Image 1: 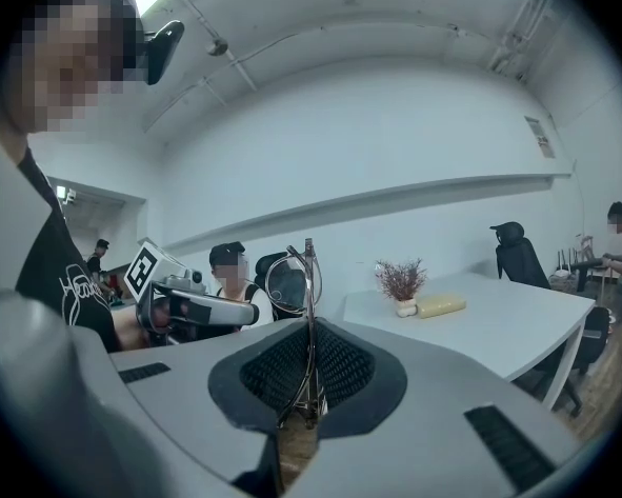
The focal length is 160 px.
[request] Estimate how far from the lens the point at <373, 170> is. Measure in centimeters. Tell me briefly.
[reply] Its depth is about 103.9 centimetres.
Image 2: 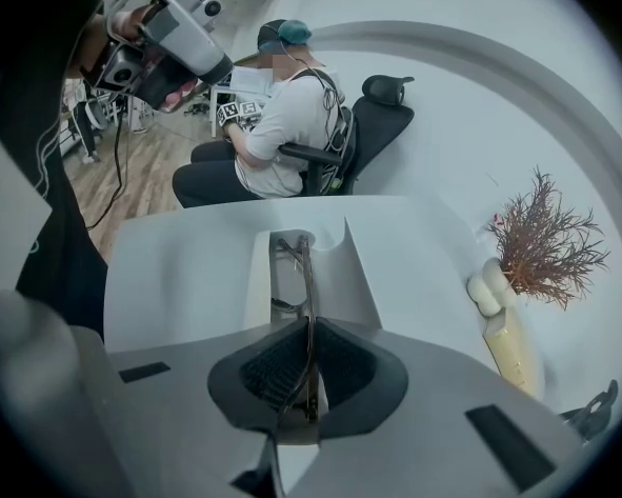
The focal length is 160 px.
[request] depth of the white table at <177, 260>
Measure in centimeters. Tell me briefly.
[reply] It's roughly 12.1 centimetres from the lens.
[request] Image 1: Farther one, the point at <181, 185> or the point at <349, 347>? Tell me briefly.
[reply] The point at <181, 185> is further.
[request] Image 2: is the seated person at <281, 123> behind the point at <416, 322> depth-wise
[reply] Yes.
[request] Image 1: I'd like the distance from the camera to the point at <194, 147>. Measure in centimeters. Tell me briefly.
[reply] It's about 148.9 centimetres away.
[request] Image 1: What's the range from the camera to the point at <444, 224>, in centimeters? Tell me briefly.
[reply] It's roughly 103.6 centimetres from the lens.
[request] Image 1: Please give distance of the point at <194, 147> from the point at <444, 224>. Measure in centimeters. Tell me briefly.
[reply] approx 276.1 centimetres
